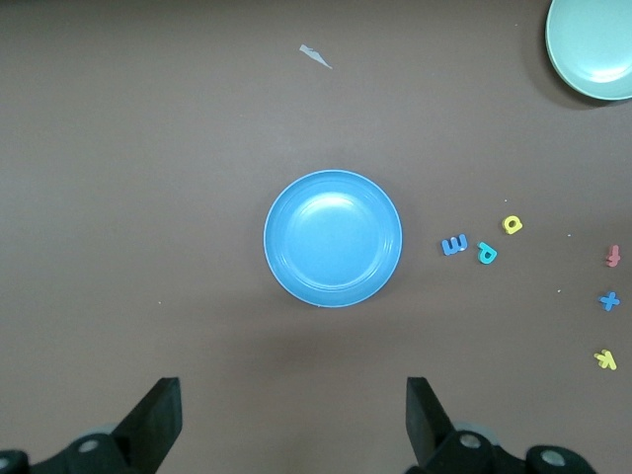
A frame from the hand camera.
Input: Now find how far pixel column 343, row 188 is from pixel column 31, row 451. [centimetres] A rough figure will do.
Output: 63 cm
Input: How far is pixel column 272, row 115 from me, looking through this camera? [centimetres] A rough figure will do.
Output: 55 cm
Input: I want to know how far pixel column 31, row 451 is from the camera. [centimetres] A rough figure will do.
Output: 59 cm
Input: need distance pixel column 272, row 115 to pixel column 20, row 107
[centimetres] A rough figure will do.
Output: 36 cm
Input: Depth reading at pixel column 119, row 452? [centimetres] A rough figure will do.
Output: 10 cm
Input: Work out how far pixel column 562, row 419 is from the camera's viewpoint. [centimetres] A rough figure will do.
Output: 60 cm
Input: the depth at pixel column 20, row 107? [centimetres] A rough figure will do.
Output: 55 cm
